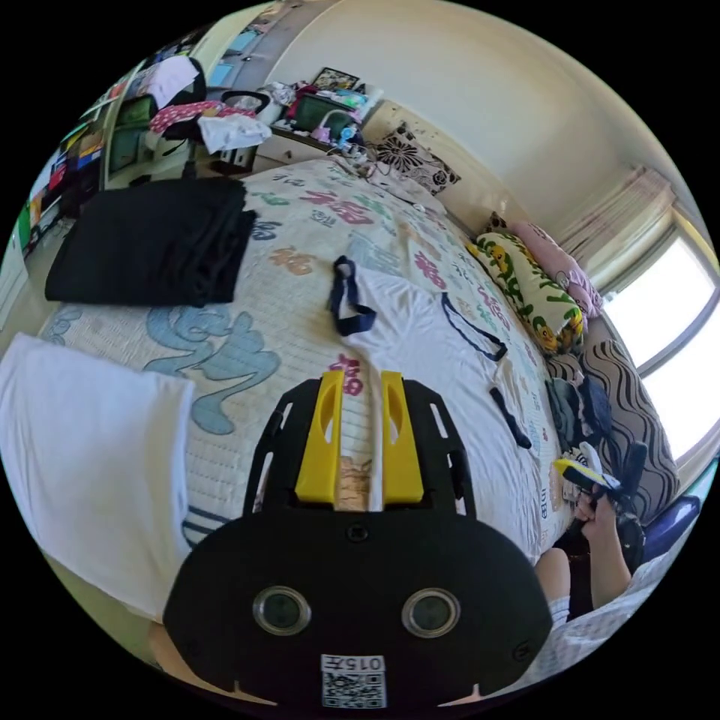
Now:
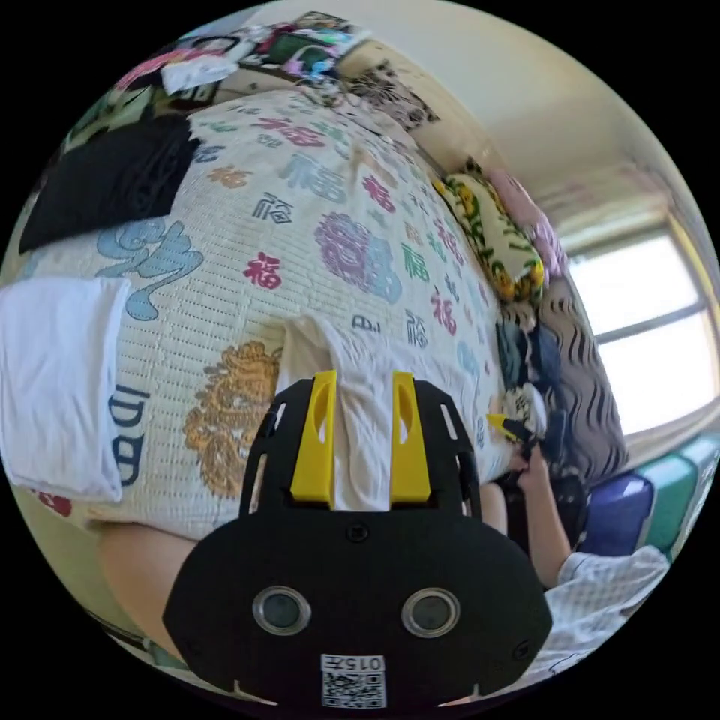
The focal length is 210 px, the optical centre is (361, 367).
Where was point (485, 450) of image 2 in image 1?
[548, 518]
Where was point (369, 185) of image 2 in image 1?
[420, 263]
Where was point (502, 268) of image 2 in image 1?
[544, 324]
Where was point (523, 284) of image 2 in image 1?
[564, 335]
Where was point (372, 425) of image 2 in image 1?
hidden
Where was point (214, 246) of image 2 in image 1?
[290, 346]
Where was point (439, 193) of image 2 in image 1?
[473, 255]
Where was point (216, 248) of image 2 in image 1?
[292, 349]
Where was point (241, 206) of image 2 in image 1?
[311, 298]
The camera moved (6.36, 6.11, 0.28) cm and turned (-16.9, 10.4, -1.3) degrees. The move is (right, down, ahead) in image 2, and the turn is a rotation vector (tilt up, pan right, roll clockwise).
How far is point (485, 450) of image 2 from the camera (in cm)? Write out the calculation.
In image 1: (548, 518)
Lens distortion: too large to triangulate
Depth by eye ≈ 57.1 cm
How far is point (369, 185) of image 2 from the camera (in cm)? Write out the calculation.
In image 1: (420, 263)
Lens distortion: too large to triangulate
Depth by eye ≈ 46.5 cm
